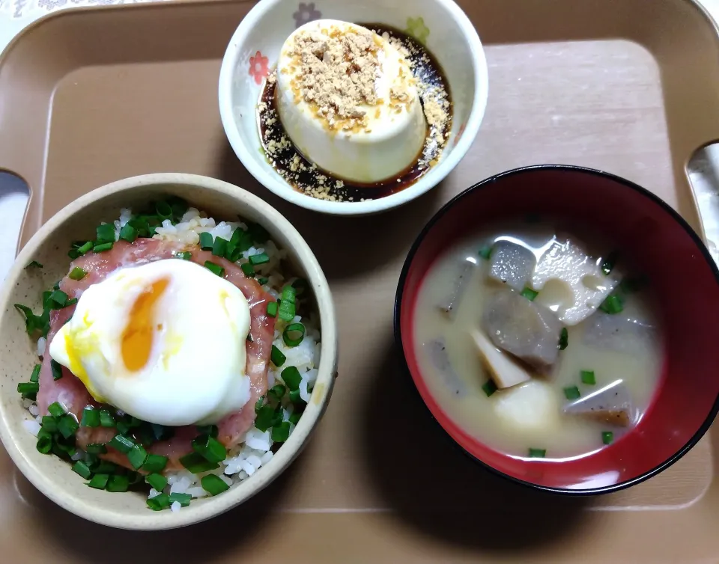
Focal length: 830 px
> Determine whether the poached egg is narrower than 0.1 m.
yes
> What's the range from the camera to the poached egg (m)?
0.310 m
